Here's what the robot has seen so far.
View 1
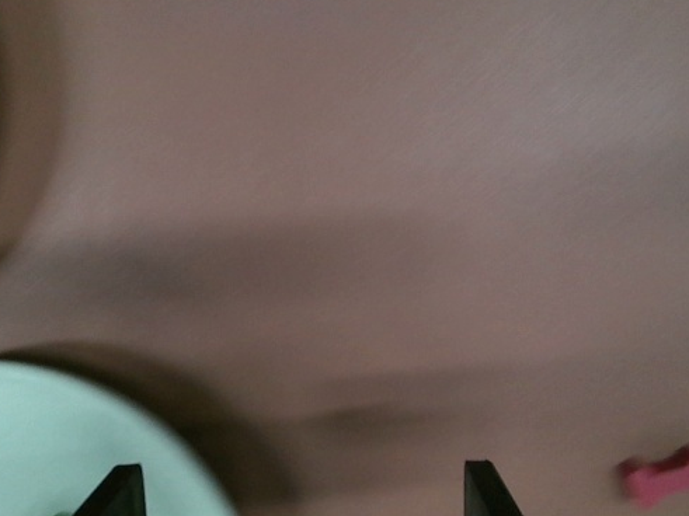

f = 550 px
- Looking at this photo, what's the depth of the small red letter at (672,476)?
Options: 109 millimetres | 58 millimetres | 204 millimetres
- 204 millimetres
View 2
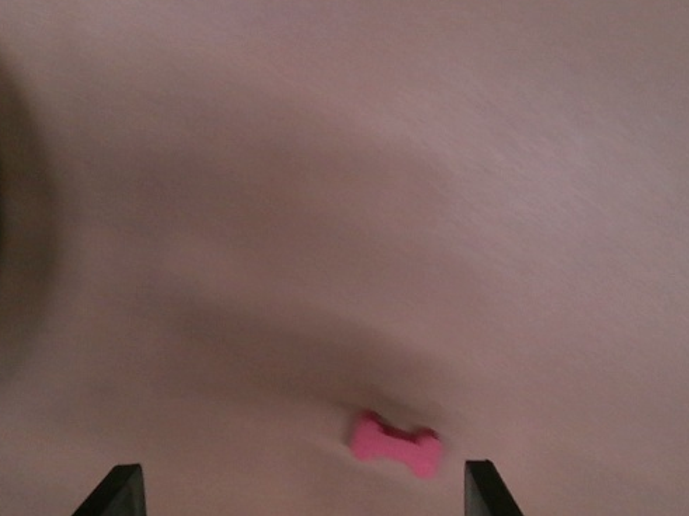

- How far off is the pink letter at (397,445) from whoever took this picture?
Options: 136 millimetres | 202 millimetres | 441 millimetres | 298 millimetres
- 202 millimetres
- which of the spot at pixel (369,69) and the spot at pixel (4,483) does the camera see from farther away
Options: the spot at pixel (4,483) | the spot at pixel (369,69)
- the spot at pixel (4,483)
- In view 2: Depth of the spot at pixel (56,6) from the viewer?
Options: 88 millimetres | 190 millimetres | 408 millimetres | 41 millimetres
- 190 millimetres
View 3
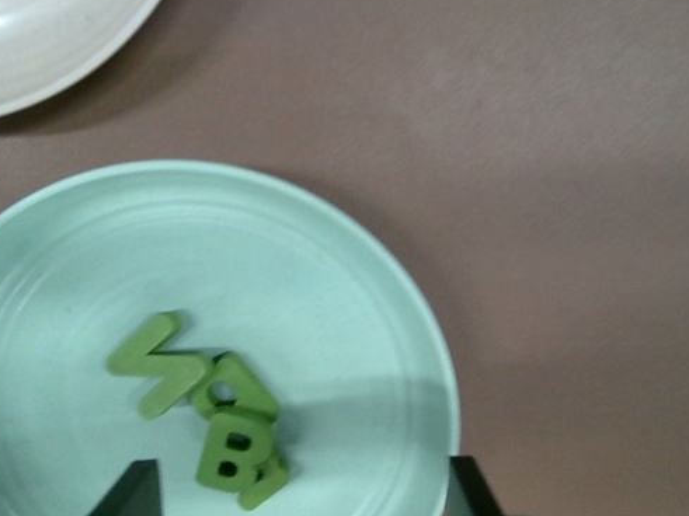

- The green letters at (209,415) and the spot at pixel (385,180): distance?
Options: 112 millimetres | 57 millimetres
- 112 millimetres
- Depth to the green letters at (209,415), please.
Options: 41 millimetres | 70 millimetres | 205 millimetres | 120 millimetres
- 205 millimetres
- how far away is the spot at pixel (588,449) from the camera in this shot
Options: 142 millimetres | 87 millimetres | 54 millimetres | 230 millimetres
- 230 millimetres
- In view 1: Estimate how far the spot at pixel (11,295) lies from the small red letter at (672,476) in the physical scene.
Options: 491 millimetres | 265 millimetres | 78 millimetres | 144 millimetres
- 265 millimetres
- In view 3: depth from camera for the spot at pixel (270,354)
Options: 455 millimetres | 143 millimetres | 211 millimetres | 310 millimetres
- 211 millimetres
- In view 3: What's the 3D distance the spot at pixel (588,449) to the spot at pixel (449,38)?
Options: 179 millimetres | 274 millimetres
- 179 millimetres
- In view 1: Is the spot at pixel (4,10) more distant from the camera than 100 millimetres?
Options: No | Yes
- Yes
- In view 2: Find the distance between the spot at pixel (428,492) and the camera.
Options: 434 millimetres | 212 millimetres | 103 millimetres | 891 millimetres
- 212 millimetres
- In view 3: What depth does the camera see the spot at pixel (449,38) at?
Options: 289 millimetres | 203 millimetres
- 203 millimetres
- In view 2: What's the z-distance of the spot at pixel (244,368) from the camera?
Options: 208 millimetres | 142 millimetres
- 208 millimetres
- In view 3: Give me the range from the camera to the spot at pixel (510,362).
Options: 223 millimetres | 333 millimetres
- 223 millimetres
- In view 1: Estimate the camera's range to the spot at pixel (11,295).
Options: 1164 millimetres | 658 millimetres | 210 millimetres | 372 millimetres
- 210 millimetres
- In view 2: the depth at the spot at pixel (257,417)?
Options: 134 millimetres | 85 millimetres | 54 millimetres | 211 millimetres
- 211 millimetres
